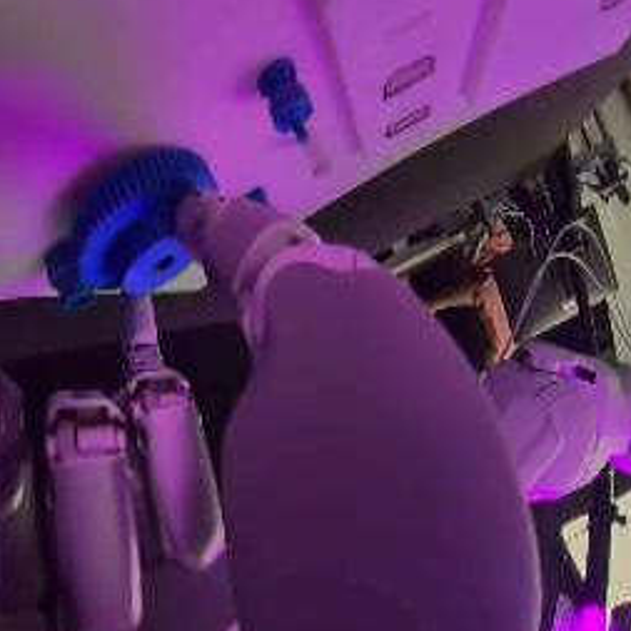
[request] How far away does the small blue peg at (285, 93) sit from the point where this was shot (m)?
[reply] 0.102 m.
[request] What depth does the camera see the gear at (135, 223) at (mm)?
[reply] 114 mm.
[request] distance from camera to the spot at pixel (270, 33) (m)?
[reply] 0.087 m.
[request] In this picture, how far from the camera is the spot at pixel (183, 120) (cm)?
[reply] 10.1 cm.
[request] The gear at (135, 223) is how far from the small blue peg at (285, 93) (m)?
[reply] 0.067 m.
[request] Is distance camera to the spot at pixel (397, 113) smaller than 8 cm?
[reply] No.
